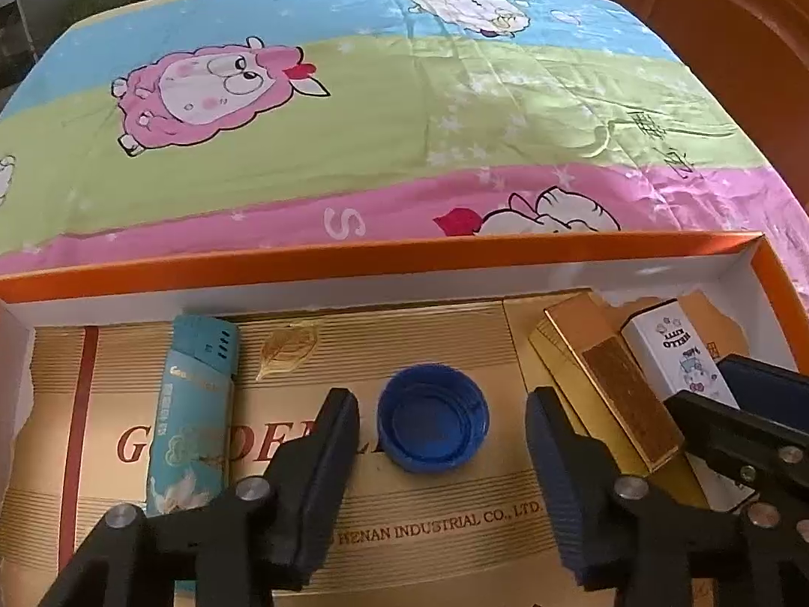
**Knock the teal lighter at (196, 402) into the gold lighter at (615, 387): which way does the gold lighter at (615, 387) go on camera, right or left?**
right

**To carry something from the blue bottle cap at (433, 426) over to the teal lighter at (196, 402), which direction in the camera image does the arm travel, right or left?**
left

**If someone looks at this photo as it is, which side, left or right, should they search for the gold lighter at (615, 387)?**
right

